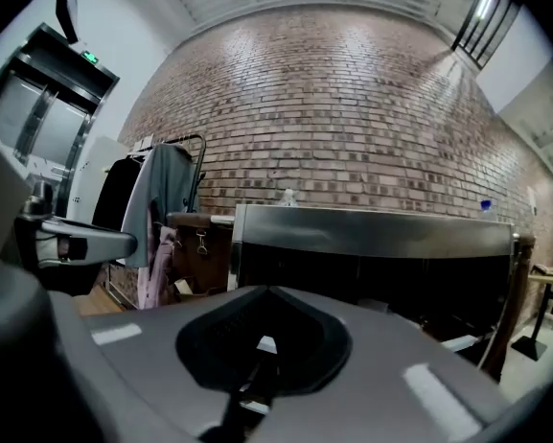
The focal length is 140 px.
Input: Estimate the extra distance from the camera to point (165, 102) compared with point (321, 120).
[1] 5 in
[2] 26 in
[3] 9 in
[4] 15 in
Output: [4] 15 in
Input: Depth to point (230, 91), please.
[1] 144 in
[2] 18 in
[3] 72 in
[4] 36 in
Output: [4] 36 in
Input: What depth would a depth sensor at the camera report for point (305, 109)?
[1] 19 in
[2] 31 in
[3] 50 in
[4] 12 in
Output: [2] 31 in
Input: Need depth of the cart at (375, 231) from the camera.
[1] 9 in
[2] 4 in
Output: [1] 9 in
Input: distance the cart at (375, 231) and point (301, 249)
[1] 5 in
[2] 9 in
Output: [1] 5 in
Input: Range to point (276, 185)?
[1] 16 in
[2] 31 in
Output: [2] 31 in
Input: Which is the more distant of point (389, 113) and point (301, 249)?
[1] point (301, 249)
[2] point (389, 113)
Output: [2] point (389, 113)
